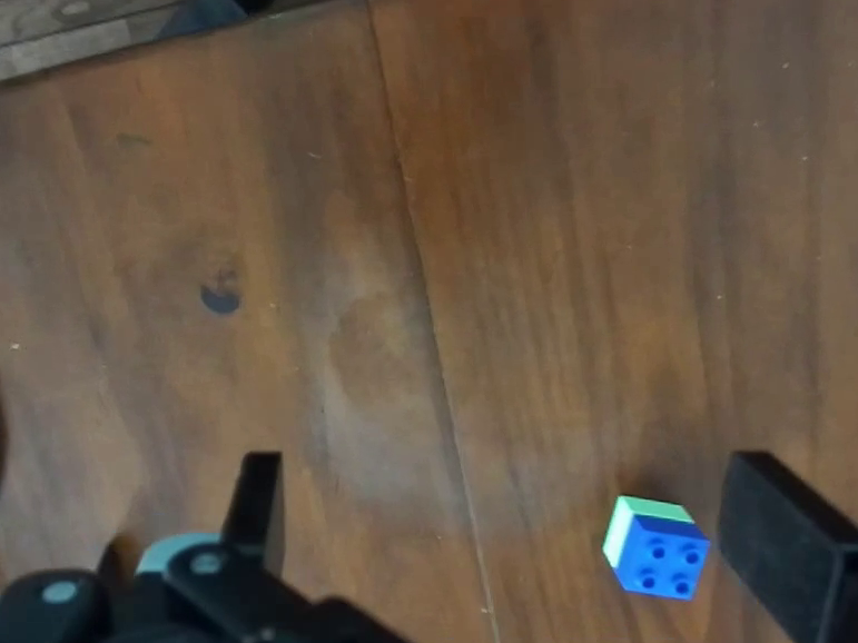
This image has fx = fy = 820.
- If an object at the centre and the stacked blocks were listed from left to right, would the stacked blocks be listed after or before the centre object?
= after
- If you stood beside the camera facing the same way as the lens, which side is the stacked blocks on, left or right?
= right
